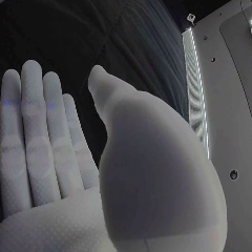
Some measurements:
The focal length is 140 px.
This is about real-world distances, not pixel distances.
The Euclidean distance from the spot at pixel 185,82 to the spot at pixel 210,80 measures 1.2 ft.
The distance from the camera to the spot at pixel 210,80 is 5.6 ft.
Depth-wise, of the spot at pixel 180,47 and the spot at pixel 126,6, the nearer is the spot at pixel 126,6.
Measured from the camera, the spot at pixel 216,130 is 4.7 ft away.
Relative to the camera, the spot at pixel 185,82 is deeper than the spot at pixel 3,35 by 5.1 ft.
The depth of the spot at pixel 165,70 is 4.9 ft.
